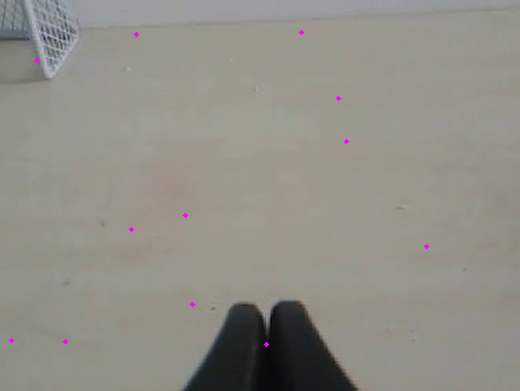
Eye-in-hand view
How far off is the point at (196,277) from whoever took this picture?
roughly 38.9 centimetres
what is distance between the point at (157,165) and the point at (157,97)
roughly 9.7 centimetres
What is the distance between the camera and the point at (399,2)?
roughly 63.6 centimetres
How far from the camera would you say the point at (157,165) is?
roughly 47.9 centimetres
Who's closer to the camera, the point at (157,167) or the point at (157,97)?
the point at (157,167)
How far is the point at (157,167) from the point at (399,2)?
roughly 30.4 centimetres
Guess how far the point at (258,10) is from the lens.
roughly 64.8 centimetres
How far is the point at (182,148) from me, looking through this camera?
roughly 49.2 centimetres
